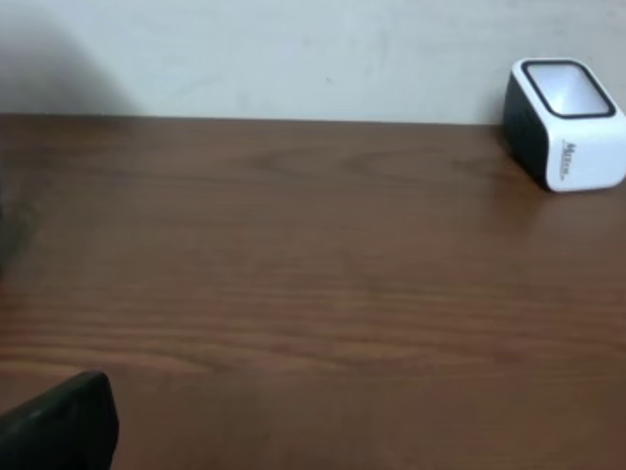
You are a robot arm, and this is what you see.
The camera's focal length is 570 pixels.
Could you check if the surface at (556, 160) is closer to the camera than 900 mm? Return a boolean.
true
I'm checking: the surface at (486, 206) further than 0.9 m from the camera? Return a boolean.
false
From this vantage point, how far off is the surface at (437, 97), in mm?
roughly 589 mm
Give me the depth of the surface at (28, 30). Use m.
roughly 0.563 m
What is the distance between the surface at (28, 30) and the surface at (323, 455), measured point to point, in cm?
roughly 49.3 cm
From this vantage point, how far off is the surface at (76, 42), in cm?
roughly 56.8 cm
